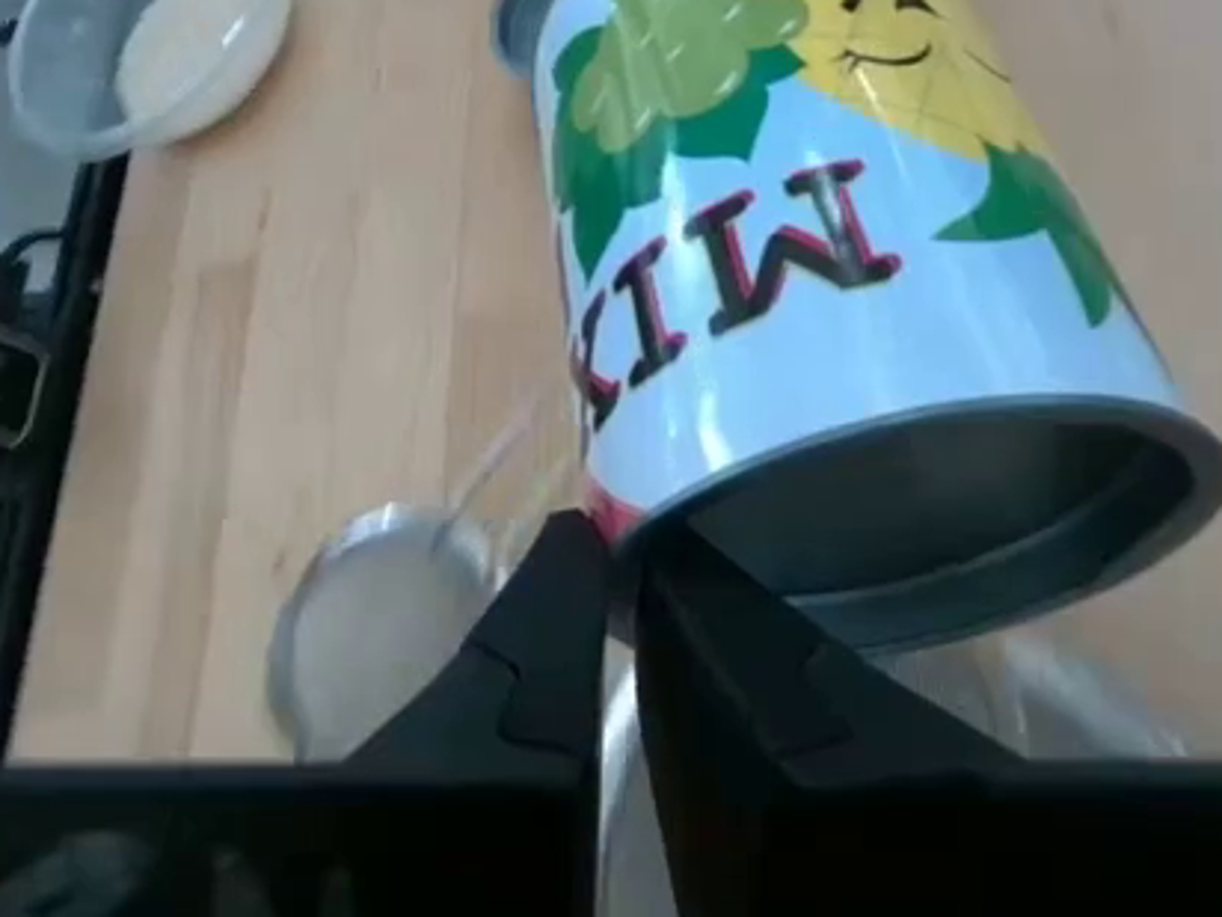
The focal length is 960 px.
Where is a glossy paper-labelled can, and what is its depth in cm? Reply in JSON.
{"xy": [870, 375], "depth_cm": 8.3}
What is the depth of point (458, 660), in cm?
6.7
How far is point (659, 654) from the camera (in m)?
0.084
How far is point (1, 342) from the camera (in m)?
0.394
